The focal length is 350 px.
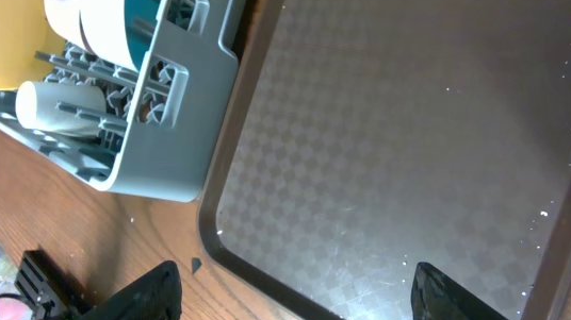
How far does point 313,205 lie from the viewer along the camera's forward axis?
11.96 inches

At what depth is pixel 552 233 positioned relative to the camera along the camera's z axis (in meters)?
0.209

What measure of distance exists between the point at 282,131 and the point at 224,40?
0.117 metres

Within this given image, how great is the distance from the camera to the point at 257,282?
1.051 feet

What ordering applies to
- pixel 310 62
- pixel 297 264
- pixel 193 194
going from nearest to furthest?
pixel 297 264, pixel 310 62, pixel 193 194

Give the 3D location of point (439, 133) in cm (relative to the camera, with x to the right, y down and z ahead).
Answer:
(11.5, -2.0, 25.5)

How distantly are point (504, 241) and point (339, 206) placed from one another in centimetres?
12.1

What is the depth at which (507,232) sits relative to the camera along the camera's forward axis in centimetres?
22.2

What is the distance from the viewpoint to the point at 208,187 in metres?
0.369

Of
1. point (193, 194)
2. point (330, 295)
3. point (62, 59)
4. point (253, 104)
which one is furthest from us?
point (62, 59)

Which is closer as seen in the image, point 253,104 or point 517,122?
point 517,122

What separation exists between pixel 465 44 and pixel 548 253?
15.4cm

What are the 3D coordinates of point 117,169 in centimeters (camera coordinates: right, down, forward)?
(-14.9, 0.9, 30.8)

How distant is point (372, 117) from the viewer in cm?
28.6

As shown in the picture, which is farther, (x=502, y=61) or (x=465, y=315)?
(x=502, y=61)

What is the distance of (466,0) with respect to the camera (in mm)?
258

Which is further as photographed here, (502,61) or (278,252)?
(278,252)

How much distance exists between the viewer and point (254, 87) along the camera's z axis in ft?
1.185

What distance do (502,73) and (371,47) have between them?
0.340ft

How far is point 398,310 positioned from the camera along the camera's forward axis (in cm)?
25.1

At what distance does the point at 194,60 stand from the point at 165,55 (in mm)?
31

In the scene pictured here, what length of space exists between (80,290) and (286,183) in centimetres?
37.6

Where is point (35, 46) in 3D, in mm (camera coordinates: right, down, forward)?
(-306, -140, 428)
